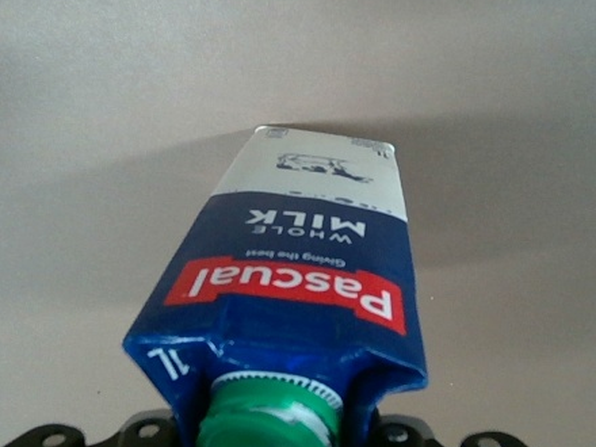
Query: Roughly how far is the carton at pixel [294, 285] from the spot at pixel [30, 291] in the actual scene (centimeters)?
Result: Around 26.0cm.
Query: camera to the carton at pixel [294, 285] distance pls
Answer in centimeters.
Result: Around 12.9cm.
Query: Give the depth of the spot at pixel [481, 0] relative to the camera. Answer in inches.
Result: Around 9.7in.
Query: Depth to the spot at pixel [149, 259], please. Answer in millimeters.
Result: Around 315mm.
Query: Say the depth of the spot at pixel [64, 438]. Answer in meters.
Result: Around 0.115m.
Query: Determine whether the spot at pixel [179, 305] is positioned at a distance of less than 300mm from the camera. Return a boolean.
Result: True
